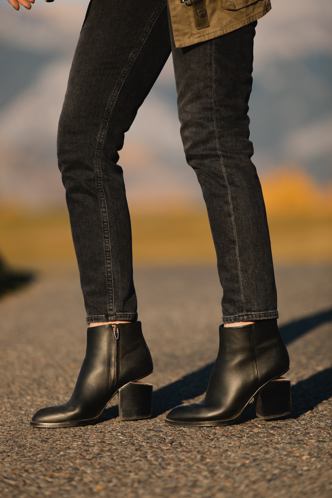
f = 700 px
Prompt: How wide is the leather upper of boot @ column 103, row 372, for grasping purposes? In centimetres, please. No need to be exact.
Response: 10 centimetres

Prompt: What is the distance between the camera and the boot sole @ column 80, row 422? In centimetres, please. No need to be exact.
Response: 144 centimetres

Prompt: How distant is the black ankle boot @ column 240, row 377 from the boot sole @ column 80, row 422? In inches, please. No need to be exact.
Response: 14 inches

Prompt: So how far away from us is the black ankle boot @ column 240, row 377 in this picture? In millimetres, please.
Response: 1368 millimetres

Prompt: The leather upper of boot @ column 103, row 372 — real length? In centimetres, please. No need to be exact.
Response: 26 centimetres

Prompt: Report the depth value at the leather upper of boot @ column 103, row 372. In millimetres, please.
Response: 1434 millimetres

